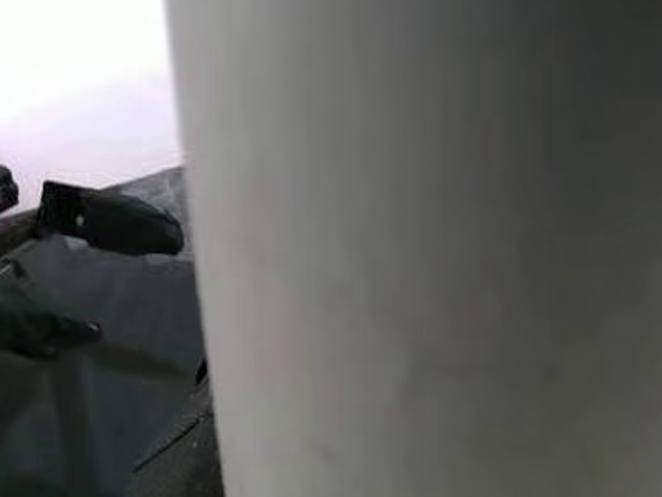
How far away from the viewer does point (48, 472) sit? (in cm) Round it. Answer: 33 centimetres
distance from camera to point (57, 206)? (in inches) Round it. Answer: 13 inches
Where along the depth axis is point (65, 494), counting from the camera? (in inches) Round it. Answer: 13 inches
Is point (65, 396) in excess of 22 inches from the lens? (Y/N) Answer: N
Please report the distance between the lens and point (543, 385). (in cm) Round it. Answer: 5 centimetres
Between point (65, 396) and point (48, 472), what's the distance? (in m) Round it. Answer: 0.04 metres
